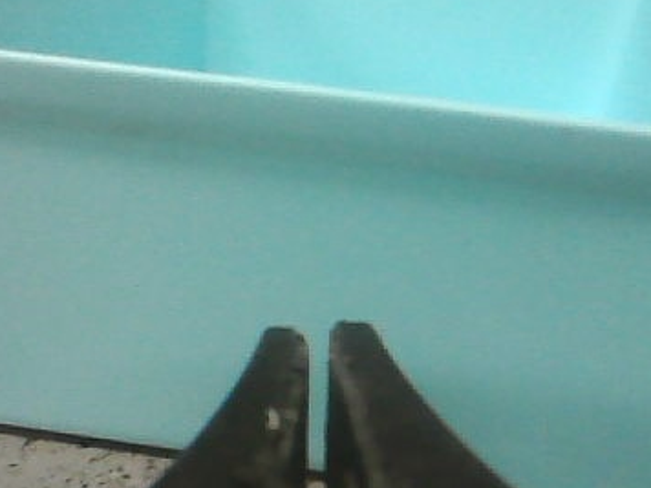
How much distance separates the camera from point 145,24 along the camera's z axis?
15.02 inches

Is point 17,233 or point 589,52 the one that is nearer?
point 17,233

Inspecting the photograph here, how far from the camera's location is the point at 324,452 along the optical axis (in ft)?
0.35

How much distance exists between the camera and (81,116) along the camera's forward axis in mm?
185

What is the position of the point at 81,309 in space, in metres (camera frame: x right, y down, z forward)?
(-0.057, 0.015, 0.212)

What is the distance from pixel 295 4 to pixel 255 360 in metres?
0.40

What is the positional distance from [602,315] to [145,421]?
0.371 ft

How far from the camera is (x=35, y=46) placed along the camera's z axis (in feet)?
0.89

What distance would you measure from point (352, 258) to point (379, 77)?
310 millimetres

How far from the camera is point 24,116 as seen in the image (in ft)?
0.61

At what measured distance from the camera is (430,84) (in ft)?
1.61

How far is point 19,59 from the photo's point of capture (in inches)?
7.11

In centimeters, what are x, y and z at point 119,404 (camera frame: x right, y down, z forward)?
(-5.1, 4.0, 22.7)

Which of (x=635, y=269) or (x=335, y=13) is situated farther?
(x=335, y=13)

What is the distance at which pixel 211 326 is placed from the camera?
21.0cm

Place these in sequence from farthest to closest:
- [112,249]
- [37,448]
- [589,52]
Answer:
[589,52] → [37,448] → [112,249]

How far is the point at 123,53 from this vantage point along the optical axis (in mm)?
355

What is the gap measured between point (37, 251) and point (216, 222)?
4.3 cm

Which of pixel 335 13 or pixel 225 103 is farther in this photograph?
pixel 335 13

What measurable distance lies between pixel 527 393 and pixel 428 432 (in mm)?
128

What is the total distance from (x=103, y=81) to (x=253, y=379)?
0.10m

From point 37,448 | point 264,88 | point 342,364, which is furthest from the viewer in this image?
point 37,448

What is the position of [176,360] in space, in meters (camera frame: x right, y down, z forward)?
(-0.035, 0.028, 0.217)
